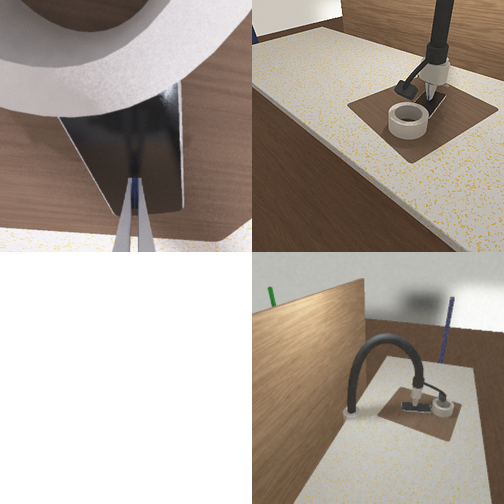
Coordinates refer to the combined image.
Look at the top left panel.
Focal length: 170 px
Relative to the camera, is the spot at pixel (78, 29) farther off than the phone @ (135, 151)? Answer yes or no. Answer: No.
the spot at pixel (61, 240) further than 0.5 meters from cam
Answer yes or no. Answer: No.
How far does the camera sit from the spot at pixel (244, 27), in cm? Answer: I'd say 8.0 centimeters.
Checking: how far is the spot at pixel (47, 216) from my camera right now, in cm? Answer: About 21.3 centimeters from the camera.
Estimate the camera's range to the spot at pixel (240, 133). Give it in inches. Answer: Around 4.7 inches.
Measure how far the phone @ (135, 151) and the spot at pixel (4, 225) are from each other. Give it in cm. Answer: Roughly 22.3 centimeters in a straight line.
